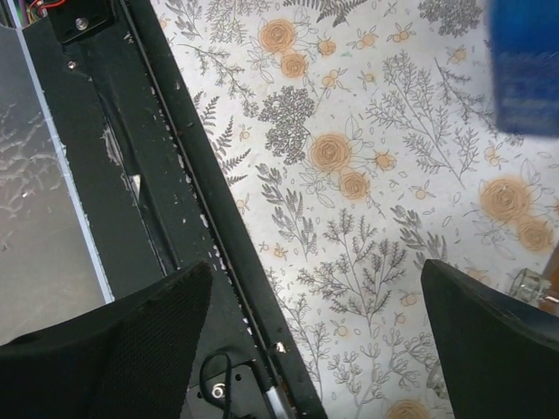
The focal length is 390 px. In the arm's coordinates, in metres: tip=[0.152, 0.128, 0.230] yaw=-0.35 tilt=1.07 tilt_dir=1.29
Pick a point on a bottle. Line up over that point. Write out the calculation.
Bottle: pixel (543, 32)
Where the gripper would land: (350, 285)
Offset right in the picture ≈ 0.137 m
Offset up in the picture ≈ 0.156 m
Picture right, in the arm's axes = (cos(yaw), sin(yaw)) = (cos(-0.35), sin(-0.35)) = (0.939, -0.343)
Picture up, in the arm's axes = (-sin(yaw), cos(yaw)) = (0.343, 0.939)
Move = offset right × picture right + offset up × picture up = 0.137 × (0.939, -0.343) + 0.156 × (0.343, 0.939) = (0.182, 0.099) m
Goal = tip + move = (0.152, 0.128) + (0.182, 0.099) = (0.334, 0.227) m
Length of the move = √(0.182² + 0.099²) = 0.207 m
Lined up to begin with (within 0.02 m)? 0.207 ≥ 0.02, so no
